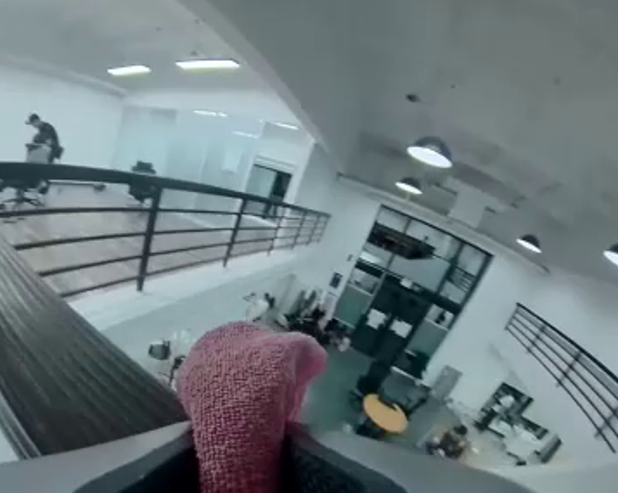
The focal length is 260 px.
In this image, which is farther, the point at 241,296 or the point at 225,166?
the point at 225,166

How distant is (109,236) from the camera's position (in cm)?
136.3

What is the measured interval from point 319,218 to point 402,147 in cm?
267.0

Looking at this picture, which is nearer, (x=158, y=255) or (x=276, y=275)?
(x=158, y=255)

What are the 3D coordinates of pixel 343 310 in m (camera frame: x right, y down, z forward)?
(1.158, 2.029, 8.403)

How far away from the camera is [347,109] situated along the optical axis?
4594 millimetres

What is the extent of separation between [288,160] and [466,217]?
4.91 m

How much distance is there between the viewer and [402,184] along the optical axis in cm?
592.8

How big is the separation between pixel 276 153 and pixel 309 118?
4.67 meters

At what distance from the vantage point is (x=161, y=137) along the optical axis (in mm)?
5531

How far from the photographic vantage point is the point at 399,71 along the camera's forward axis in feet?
11.23

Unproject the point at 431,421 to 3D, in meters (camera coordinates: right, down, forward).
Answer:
(3.627, 4.543, 6.137)

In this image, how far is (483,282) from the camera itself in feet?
23.73

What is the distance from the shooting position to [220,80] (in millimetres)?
5090

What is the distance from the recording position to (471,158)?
498.9 cm

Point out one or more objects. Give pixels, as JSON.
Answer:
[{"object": "cloth", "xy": [241, 395]}, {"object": "handrail", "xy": [32, 326]}]

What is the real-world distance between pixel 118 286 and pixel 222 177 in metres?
3.96

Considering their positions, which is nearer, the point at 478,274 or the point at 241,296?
the point at 241,296
